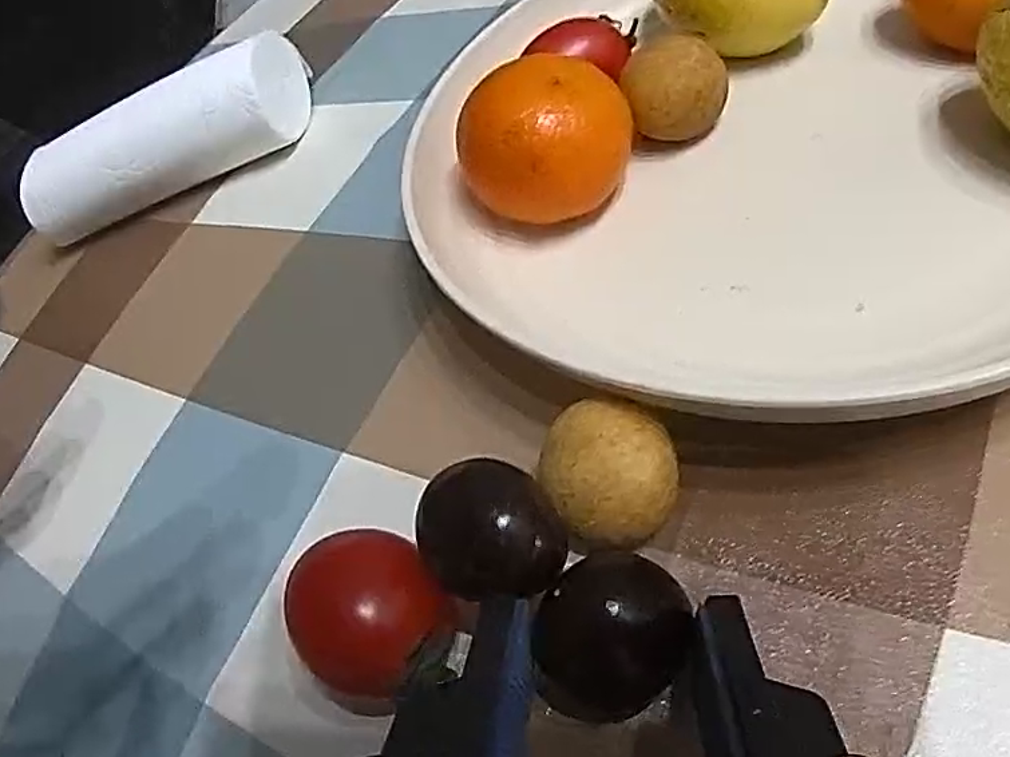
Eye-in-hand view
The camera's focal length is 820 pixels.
### how far away is the tomato at <357, 601> from the camera in this shot
Answer in inches.
Approx. 5.0 inches

### What's the minimum gripper opening that fits around the larger orange at <543, 130> (inches)?
Approx. 1.6 inches

### distance from camera to the brown round fruit at <677, 76> (inches)?
Approx. 7.3 inches

### i need the depth for the cream plate at <855, 245>
Answer in inches.
Approx. 6.8 inches

### What's the spatial distance between the larger orange at <543, 130> and the brown round fruit at <677, 76> (inches)?
Approx. 1.5 inches

